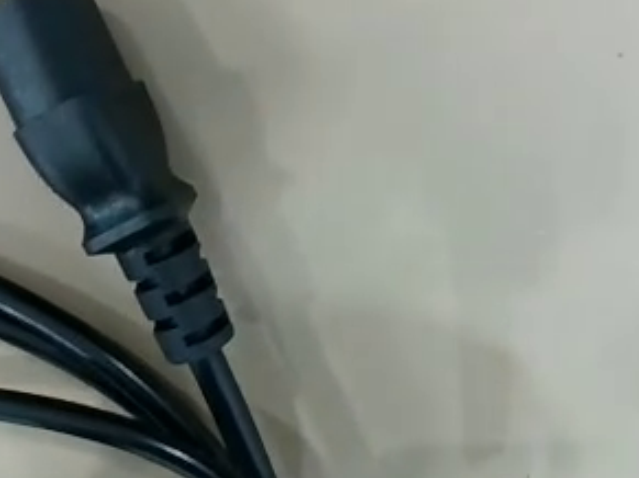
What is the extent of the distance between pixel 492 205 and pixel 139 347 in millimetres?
70

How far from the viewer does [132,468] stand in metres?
0.150

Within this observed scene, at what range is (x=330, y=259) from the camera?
143mm

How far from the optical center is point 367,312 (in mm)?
146

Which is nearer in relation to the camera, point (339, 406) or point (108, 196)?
point (108, 196)

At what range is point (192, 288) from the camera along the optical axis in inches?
4.86

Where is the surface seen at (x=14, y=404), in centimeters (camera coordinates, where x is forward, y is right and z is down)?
(13.1, -5.4, 2.9)

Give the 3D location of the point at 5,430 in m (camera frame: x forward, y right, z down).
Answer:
(0.146, -0.062, 0.037)

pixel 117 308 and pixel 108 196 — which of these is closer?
pixel 108 196

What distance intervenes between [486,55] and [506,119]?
0.012 metres

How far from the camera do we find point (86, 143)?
0.362ft

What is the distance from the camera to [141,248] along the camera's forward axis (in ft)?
0.387

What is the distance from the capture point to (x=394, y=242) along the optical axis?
0.144 m

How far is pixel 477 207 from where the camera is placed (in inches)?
5.64

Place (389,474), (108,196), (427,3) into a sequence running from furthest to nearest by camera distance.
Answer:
(389,474), (427,3), (108,196)

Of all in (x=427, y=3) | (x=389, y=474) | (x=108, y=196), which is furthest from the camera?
(x=389, y=474)

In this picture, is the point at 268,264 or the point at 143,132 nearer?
the point at 143,132

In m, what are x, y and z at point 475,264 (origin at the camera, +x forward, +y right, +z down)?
(0.146, 0.029, 0.004)

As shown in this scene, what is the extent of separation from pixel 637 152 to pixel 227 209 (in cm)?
7.8

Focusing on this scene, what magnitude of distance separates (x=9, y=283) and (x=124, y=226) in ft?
0.116

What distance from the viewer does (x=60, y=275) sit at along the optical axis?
0.140 metres

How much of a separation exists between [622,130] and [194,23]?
0.080 metres

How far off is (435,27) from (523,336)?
0.199ft
